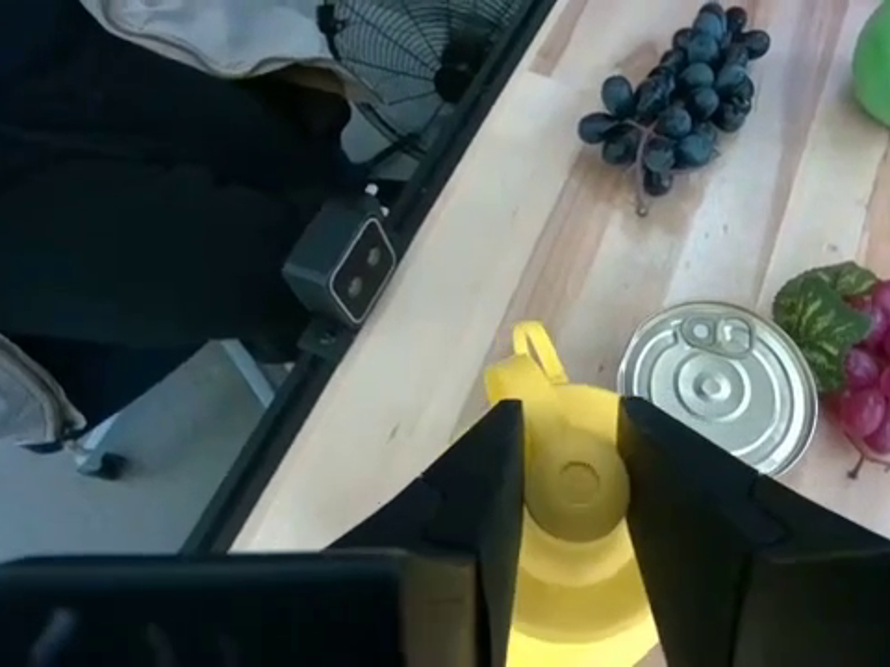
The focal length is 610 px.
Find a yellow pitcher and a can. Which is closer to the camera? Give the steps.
Yellow pitcher: pixel (584, 627), depth ≈ 10.7 cm
Can: pixel (716, 364), depth ≈ 26.8 cm
Comparison: 10.7 < 26.8
Closer to the camera: yellow pitcher
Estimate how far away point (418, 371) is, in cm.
30.6
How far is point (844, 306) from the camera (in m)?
0.275
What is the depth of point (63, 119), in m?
0.498
